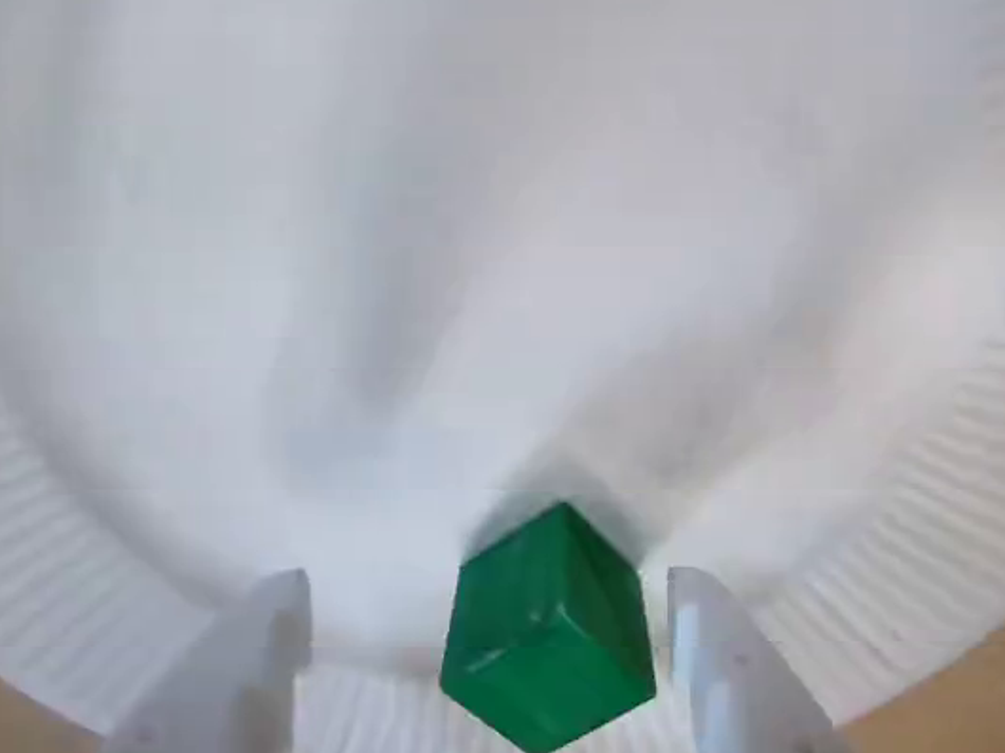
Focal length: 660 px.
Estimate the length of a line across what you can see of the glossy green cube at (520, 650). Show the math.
Physical span ≈ 3.7 cm
Opposite edges: (446, 694), (639, 581)
Span in pixels = √((639 − 446)² + (694 − 581)²) = 224 px
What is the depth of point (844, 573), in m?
0.12
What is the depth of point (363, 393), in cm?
10.1
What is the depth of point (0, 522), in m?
0.10
